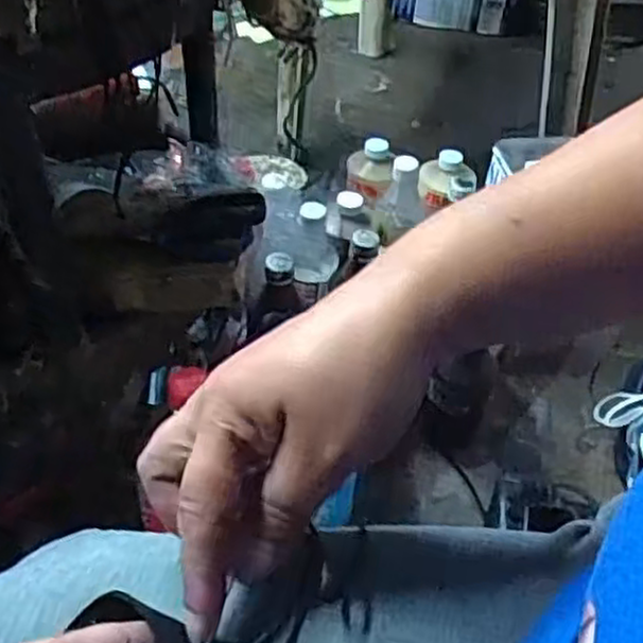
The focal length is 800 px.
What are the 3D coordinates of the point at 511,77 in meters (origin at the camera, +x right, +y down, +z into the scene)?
(0.339, -0.433, 1.408)

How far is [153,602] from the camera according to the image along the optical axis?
301 millimetres

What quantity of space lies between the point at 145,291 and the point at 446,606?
362 millimetres

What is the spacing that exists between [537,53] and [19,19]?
1216mm

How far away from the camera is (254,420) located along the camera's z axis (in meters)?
0.277

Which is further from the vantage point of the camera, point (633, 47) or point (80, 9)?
point (633, 47)

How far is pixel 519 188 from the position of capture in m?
0.290

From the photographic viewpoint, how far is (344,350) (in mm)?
270

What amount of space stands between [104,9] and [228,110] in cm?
82.5

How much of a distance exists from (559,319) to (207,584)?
0.165 m

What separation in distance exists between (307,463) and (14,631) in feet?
0.409

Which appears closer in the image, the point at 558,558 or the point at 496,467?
the point at 558,558

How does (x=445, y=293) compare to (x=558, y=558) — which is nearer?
(x=445, y=293)

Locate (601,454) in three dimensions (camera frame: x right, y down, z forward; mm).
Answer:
(315, 150, 891)

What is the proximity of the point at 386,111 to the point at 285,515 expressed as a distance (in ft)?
3.831

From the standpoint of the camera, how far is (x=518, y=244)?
0.920 feet

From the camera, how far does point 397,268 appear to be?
28.6 centimetres

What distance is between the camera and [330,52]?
55.49 inches

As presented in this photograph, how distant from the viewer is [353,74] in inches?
54.93

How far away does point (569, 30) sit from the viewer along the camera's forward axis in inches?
39.74

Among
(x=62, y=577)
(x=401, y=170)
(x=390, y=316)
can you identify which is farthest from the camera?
(x=401, y=170)

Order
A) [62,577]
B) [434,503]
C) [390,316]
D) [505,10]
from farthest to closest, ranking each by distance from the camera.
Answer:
[505,10] → [434,503] → [62,577] → [390,316]

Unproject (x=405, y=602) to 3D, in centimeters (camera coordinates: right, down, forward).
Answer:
(3.2, 10.5, 29.8)
